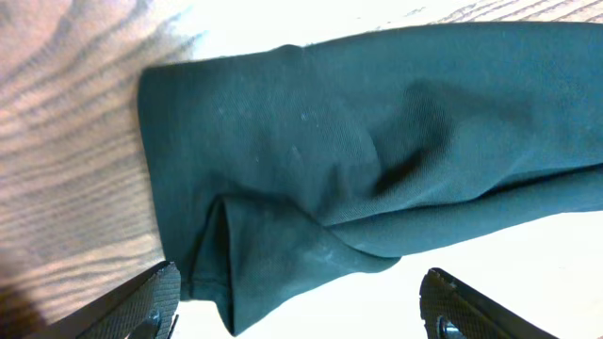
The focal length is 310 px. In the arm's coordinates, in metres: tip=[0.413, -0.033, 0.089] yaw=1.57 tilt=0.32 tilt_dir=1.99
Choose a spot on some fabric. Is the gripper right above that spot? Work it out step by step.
Fabric: at (352, 151)
Going straight down, the gripper lands at: (254, 176)
Gap right in the image: about 0.060 m
Gap up in the image: about 0.013 m
Image right, in the arm's axes = (cos(yaw), sin(yaw)) = (cos(1.57), sin(1.57)) = (0.001, 1.000)
Image up, in the arm's axes = (-sin(yaw), cos(yaw)) = (-1.000, 0.001)
Move = gap right * image right + gap up * image up = 0.060 * (0.001, 1.000) + 0.013 * (-1.000, 0.001) = (-0.013, 0.060) m
Goal = tip + move = (0.413, -0.033) + (-0.013, 0.060) = (0.400, 0.027) m
Distance to move = sqrt((-0.013)^2 + 0.060^2) = 0.061 m
Lined up (within 0.02 m)? 0.061 >= 0.02, so no
